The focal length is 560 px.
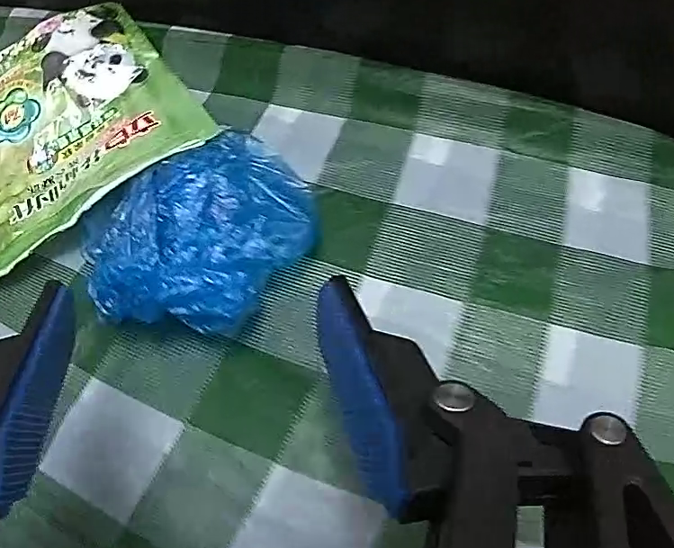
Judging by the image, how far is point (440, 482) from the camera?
77 millimetres

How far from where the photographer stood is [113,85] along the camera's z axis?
188mm

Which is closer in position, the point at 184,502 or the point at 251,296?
the point at 184,502

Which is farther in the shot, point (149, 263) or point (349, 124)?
point (349, 124)

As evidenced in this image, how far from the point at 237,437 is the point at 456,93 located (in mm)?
139

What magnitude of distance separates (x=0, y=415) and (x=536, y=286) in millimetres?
141

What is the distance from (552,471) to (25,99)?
22.0 cm

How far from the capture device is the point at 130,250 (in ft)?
0.485

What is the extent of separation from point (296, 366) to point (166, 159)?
0.254 ft

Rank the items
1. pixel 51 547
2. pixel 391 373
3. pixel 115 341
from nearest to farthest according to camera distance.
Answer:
pixel 391 373
pixel 51 547
pixel 115 341

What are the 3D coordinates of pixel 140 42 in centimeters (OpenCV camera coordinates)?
(-8.1, -9.7, 20.6)

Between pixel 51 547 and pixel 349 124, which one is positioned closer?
pixel 51 547

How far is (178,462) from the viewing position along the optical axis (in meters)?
0.136

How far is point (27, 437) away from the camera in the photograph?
8.0 centimetres

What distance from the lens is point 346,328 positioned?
0.111 metres

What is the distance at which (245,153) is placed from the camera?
0.169m

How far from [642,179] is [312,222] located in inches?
4.70

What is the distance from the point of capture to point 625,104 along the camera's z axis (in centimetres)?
17.7

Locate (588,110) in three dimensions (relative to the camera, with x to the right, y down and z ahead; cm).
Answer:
(9.7, -5.4, 18.6)

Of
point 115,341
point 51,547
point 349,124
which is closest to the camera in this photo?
point 51,547

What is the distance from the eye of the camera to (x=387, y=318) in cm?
15.7

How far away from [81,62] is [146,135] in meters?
0.057

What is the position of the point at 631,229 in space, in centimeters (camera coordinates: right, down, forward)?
(9.9, -0.9, 16.6)
